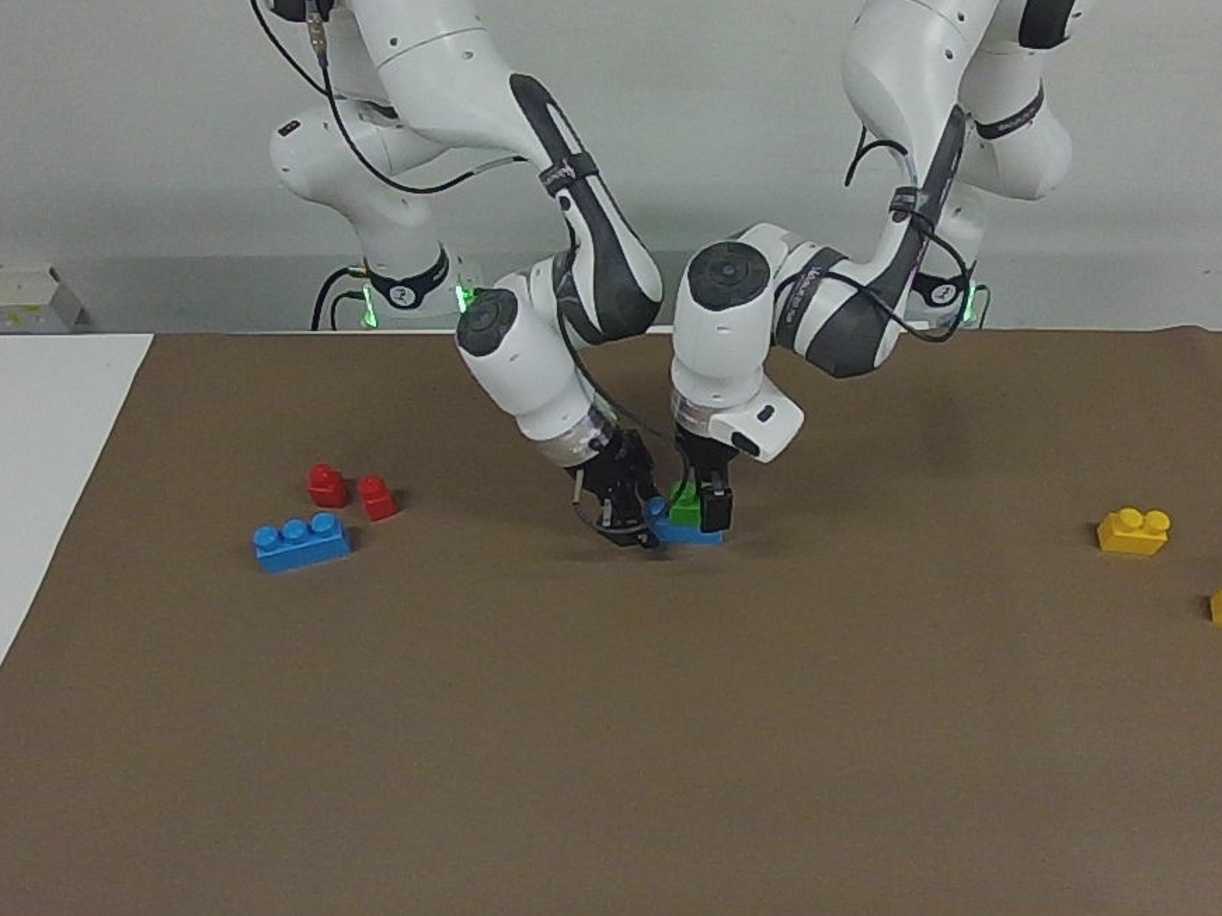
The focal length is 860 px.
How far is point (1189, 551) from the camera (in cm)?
103.8
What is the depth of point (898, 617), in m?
0.983
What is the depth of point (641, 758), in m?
0.883
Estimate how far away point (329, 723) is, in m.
0.898
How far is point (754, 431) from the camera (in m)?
0.809
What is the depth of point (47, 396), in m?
1.149
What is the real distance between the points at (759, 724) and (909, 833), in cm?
17.9
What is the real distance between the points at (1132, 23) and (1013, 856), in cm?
147.6
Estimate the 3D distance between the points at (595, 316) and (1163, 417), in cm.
80.9
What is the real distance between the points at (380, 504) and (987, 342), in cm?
85.4
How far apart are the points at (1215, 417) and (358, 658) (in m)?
1.138
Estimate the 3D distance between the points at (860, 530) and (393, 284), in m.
0.772
